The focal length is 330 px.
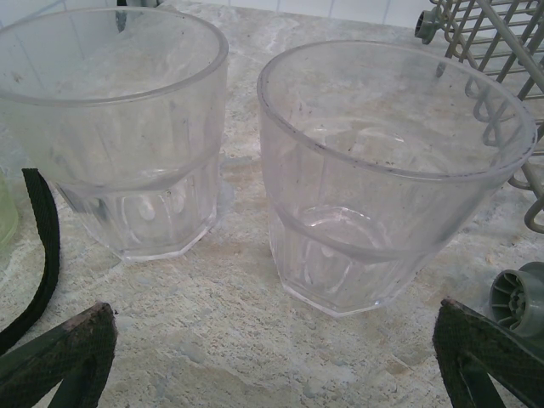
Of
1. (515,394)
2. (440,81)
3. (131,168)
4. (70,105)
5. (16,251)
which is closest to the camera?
(515,394)

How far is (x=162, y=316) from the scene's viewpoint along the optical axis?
0.465 feet

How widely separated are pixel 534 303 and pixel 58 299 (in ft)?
0.629

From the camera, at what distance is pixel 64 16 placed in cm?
13.4

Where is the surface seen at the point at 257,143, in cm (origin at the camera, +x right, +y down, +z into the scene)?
(-1.0, -4.3, 23.2)

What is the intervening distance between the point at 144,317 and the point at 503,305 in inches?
6.01

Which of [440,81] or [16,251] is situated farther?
[16,251]

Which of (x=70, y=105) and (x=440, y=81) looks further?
(x=440, y=81)

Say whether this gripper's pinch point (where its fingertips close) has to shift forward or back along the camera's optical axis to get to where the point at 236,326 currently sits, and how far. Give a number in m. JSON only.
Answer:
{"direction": "forward", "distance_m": 0.045}

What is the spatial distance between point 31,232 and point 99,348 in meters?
0.115

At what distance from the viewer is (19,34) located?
12.2cm

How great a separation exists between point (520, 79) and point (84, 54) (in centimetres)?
35.7

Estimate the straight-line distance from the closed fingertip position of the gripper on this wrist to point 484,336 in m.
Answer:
0.051

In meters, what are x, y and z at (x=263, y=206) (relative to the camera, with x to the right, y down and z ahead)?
(-0.004, 0.001, 0.190)

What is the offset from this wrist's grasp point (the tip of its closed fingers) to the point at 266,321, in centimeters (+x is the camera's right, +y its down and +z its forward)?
(-0.3, 1.7, 4.8)

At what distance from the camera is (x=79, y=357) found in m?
0.078

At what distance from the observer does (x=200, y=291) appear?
5.94 inches

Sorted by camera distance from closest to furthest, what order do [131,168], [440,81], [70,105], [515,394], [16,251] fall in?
[515,394], [70,105], [131,168], [440,81], [16,251]

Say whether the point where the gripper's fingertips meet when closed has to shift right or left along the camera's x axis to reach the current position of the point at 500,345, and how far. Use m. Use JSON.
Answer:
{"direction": "right", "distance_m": 0.047}

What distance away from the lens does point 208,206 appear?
16.7 centimetres

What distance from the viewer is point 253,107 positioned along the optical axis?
0.868 feet

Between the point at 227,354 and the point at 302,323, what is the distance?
34mm

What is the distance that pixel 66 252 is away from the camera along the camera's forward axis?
161 mm

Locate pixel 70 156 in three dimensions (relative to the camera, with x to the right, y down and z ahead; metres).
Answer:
(-0.064, -0.016, 0.106)

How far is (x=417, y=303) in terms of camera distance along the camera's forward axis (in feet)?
0.502

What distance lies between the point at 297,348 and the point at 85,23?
163mm
